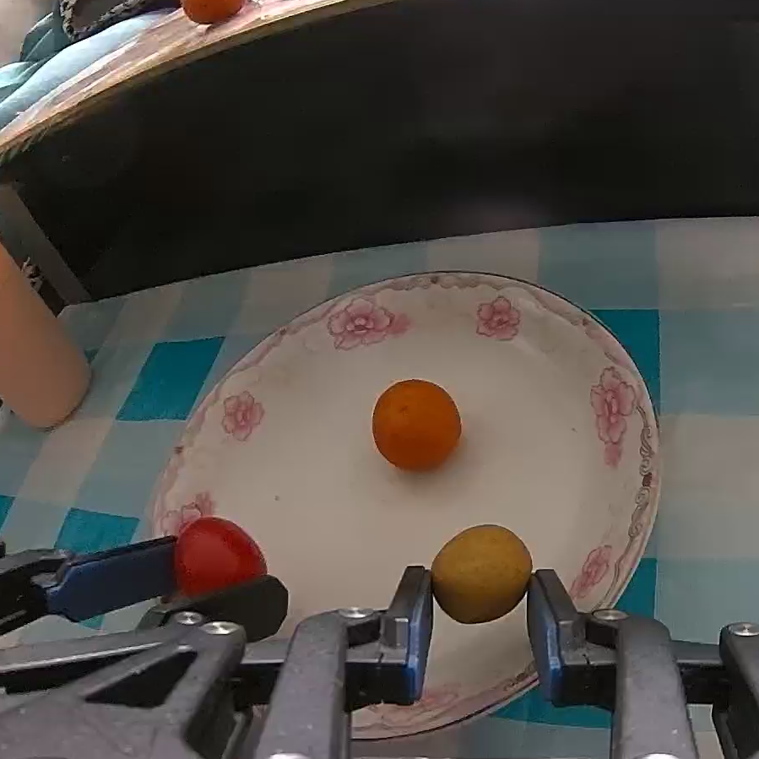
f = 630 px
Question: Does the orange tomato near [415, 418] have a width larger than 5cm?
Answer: no

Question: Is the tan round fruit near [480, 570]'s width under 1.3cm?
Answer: no

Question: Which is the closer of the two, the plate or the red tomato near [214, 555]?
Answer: the red tomato

